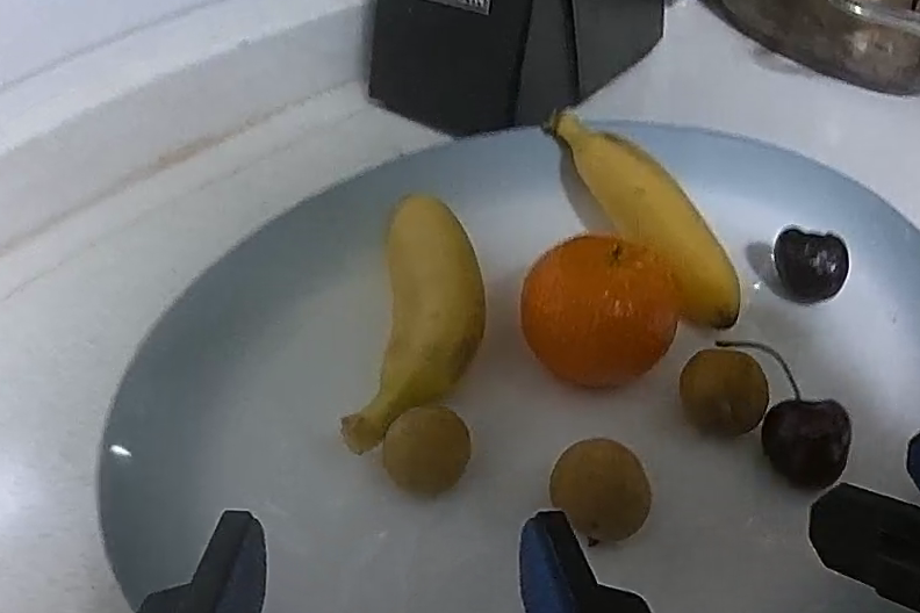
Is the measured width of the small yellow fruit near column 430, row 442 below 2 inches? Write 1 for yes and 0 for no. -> 1
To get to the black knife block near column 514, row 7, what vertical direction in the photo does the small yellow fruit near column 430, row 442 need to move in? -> up
